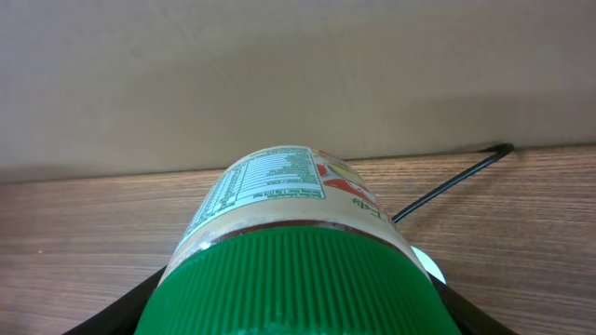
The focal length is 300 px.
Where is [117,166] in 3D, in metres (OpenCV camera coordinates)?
(-0.237, -0.001, 0.401)

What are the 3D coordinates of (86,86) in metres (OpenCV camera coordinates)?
(-0.169, -0.065, 0.241)

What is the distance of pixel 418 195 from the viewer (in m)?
0.247

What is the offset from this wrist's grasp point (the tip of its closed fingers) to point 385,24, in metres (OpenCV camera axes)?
(0.046, -0.107, 0.057)

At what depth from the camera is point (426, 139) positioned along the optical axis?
9.46 inches

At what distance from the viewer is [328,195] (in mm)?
82

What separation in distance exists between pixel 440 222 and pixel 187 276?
216mm

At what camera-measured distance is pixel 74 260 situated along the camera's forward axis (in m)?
0.378

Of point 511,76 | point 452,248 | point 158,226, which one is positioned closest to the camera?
point 511,76

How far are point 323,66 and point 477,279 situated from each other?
0.177m

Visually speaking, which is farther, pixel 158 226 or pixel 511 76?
pixel 158 226

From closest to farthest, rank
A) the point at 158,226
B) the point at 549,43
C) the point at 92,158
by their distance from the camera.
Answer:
1. the point at 549,43
2. the point at 158,226
3. the point at 92,158

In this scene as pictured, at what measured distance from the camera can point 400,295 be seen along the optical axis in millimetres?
60

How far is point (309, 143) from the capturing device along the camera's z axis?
10.77 inches

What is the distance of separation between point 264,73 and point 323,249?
0.516ft

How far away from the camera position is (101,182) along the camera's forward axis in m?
0.432

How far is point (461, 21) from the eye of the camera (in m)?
0.144

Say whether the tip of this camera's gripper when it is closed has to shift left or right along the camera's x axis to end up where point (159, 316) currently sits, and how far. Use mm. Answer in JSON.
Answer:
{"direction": "left", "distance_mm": 27}

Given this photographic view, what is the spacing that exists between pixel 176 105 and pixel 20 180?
18.86 inches

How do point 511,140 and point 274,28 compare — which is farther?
point 511,140

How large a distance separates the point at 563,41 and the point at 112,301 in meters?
0.427

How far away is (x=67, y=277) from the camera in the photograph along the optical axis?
36.8cm

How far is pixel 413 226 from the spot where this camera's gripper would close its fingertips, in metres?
0.172

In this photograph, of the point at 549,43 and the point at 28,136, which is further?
the point at 28,136

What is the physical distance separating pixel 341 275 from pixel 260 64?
0.527 feet

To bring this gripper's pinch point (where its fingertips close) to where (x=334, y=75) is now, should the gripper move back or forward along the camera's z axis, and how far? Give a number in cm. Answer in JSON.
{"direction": "forward", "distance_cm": 9.6}

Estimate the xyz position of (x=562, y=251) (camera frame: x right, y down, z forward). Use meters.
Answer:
(0.174, 0.056, 0.195)
